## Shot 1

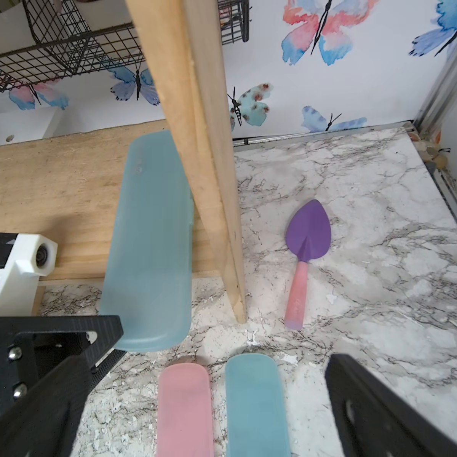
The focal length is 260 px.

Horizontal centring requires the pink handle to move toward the left.
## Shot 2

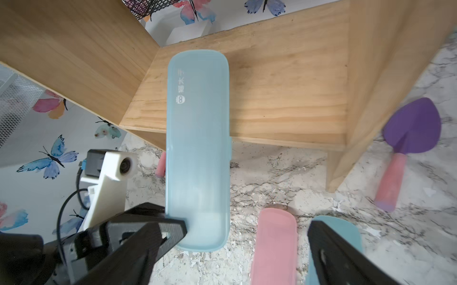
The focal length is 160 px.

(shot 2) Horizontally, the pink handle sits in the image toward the right.
